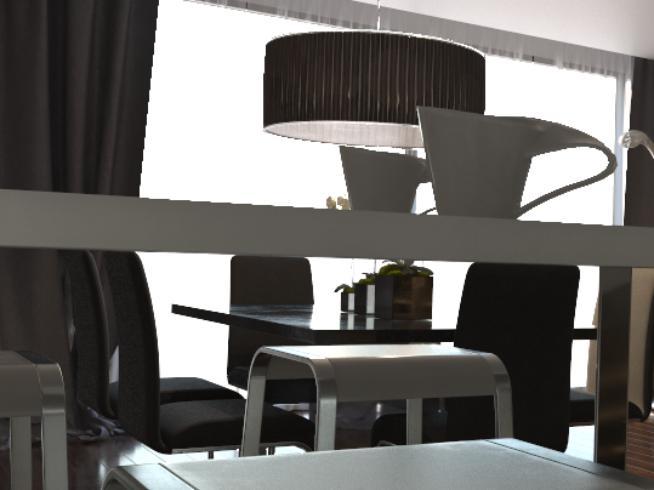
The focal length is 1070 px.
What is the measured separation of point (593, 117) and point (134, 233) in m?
7.48

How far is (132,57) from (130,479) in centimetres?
565

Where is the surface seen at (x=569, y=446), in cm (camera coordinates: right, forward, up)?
(127, 553, -107)

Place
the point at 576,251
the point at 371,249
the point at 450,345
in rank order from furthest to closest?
the point at 450,345
the point at 576,251
the point at 371,249

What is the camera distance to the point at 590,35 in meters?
6.91

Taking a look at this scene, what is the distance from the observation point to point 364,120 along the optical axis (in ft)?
11.7

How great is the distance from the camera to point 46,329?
6.02 meters

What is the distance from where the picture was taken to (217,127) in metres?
6.61

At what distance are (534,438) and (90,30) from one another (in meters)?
3.92

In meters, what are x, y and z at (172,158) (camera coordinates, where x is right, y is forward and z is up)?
(-0.85, 6.42, 0.49)

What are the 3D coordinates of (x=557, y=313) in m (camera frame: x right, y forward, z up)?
(0.65, 2.99, -0.20)

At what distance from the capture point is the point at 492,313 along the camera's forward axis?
2913 mm

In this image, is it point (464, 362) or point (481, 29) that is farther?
point (481, 29)

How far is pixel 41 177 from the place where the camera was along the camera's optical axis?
596 cm

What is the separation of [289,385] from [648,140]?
292 cm

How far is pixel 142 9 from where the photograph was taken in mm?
6229

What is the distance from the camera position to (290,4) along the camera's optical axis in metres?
6.83

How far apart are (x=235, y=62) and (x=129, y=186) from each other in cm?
102

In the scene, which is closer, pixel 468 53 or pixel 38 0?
pixel 468 53

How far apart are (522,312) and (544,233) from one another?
6.50 feet

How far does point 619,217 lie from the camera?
8035 mm

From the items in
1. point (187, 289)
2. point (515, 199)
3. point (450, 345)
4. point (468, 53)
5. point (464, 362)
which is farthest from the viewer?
point (450, 345)
